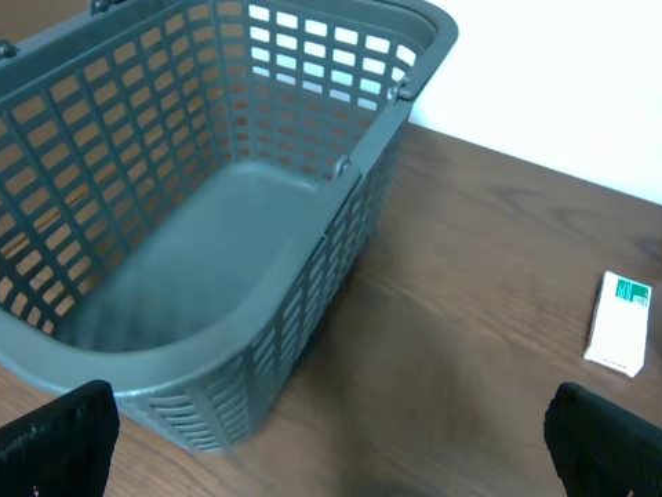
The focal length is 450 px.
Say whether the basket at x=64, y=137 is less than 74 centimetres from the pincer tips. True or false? True
